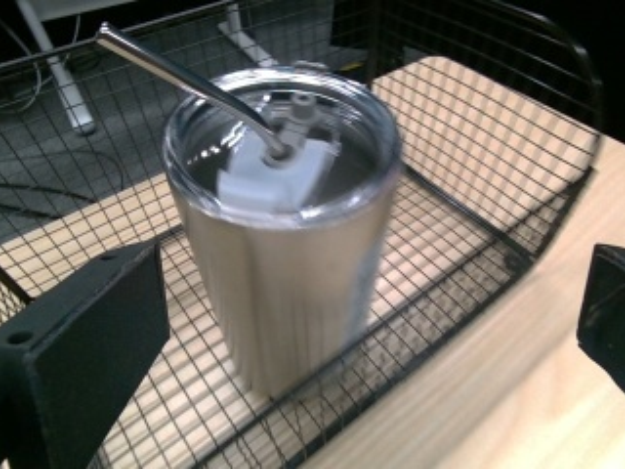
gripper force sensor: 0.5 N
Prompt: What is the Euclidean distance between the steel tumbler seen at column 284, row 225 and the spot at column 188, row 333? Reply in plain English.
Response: Roughly 7.2 in in a straight line.

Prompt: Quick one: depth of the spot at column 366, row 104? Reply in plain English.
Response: I'd estimate 7.8 in.

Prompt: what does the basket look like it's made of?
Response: black metal wire

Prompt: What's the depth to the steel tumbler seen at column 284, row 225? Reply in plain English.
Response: The depth is 6.2 in.

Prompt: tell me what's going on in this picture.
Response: a silver tumbler with a clear lid and a straw is standing in a black wire basket on a light wood table. dark gripper fingers show at the left and right edges, and there's a grey floor with some cables and pale furniture legs in the background.

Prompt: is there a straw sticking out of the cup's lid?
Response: yes, a straw is poking up out of the lid.

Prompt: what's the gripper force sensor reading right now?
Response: the gripper force sensor reads 0.5 N.

